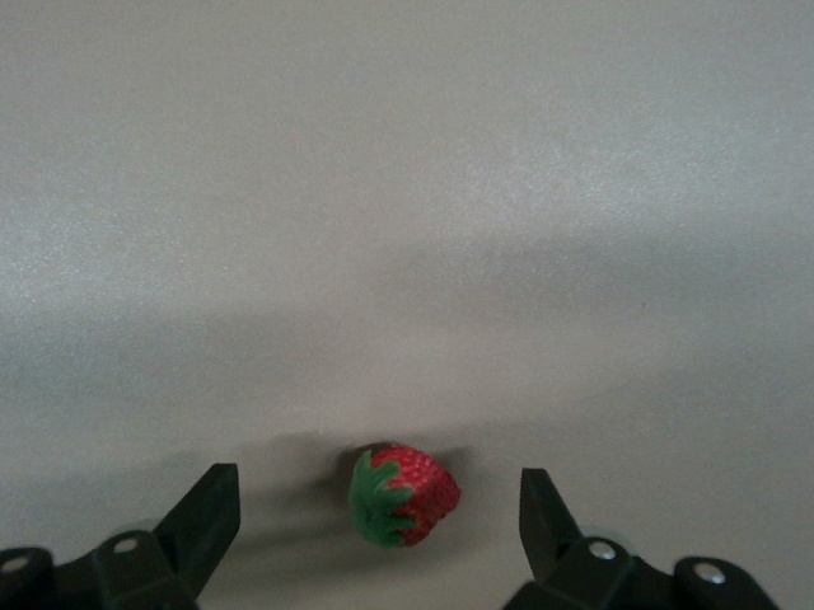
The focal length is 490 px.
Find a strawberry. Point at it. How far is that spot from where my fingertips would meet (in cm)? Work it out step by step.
Where the fingertips would meet: at (380, 496), depth ≈ 16.4 cm
Strawberry: at (402, 494), depth ≈ 14.8 cm
Ahead = object depth - fingertip depth = 14.8 - 16.4 = -1.6 cm
Right of the fingertips ≈ 0.8 cm
Down from the fingertips ≈ -0.7 cm
Straight-line distance = √(ahead² + right² + down²) = √((-1.6)² + 0.8² + (-0.7)²) = 1.9 cm
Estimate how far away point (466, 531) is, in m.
0.178
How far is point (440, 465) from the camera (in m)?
0.162
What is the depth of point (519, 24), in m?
0.167
